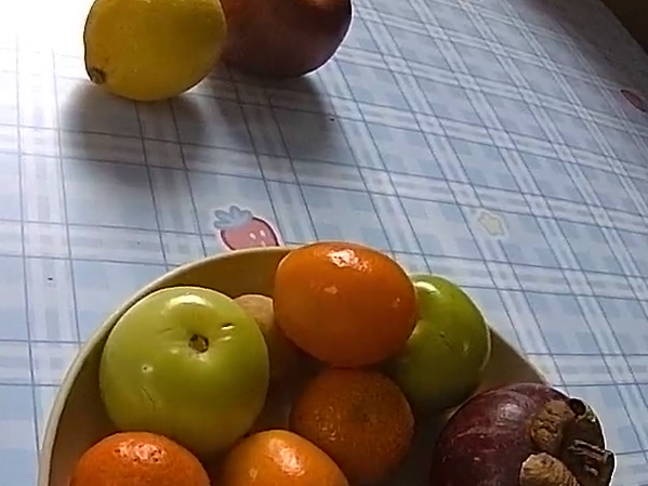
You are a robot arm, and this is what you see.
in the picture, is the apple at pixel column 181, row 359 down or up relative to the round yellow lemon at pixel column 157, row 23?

Down.

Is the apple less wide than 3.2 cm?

No.

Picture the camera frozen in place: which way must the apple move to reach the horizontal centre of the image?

Right.

